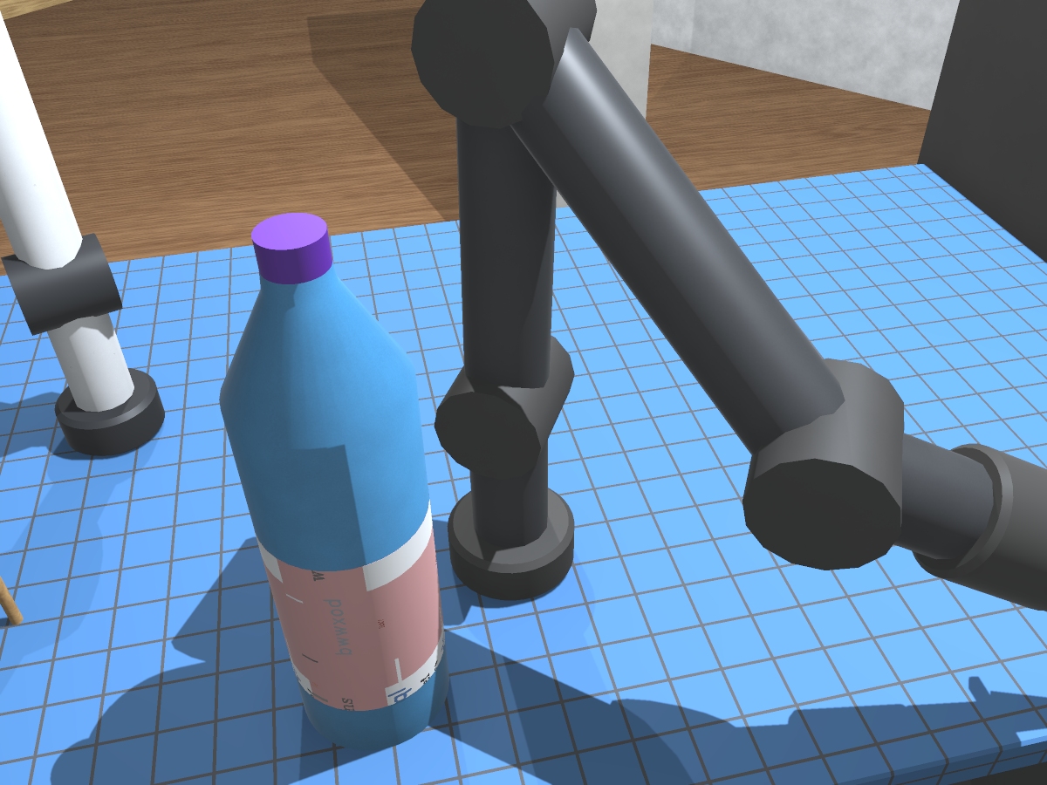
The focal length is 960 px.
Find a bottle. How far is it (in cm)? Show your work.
Location: (338, 494)
Edges: (243, 491), (426, 470)
Size in the image = √((426 - 243)² + (491 - 470)²) = 184 px
Actual size ≈ 8.4 cm
Distance = focal length × actual size / size in the image = 960 × 8.4 / 184 = 43.8 cm
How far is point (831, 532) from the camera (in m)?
0.406
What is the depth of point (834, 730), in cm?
55.2
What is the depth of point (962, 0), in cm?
100.3
